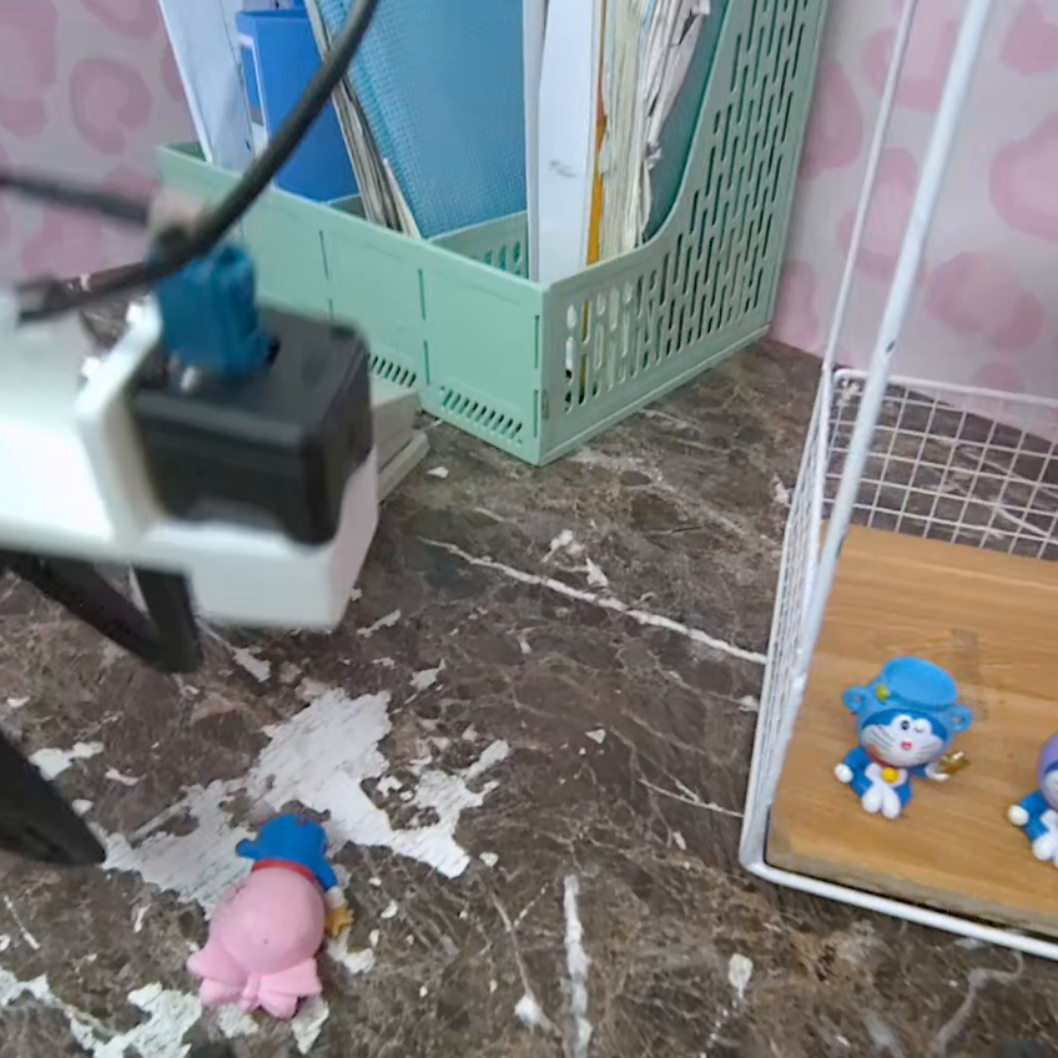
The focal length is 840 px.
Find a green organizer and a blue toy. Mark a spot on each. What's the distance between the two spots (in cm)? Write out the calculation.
Green organizer: at (534, 363), depth ~ 41.3 cm
Blue toy: at (908, 706), depth ~ 25.2 cm
Offset in the image plane ~ 19.0 cm
Depth offset = 41.3 - 25.2 = 16.1 cm
Total distance = sqrt(offset in the image plane**2 + depth offset**2) = sqrt(19.0**2 + 16.1**2) = 24.9 cm
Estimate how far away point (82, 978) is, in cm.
23.1
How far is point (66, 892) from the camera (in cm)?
24.9
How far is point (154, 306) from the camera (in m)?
0.13
